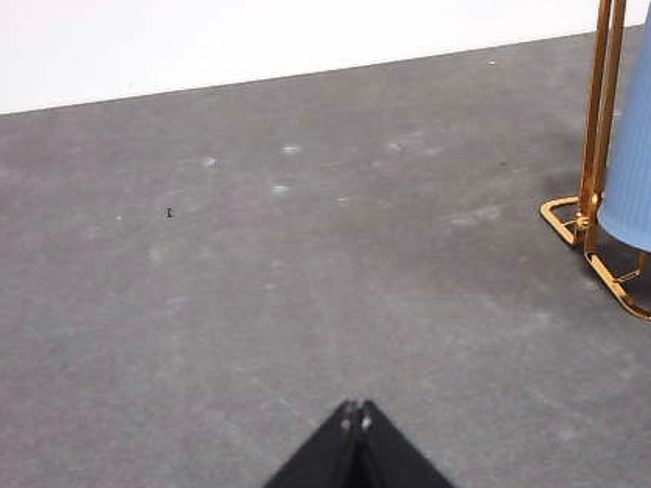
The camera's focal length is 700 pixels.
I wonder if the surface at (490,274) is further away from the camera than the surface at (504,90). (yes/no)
No.
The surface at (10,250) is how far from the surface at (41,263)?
1.3 inches.
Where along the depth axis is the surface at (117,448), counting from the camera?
11.7 inches.
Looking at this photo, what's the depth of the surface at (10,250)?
17.9 inches.
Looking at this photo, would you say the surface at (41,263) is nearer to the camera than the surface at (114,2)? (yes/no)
Yes.
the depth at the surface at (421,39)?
28.6 inches.
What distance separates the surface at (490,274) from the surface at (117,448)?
8.2 inches.
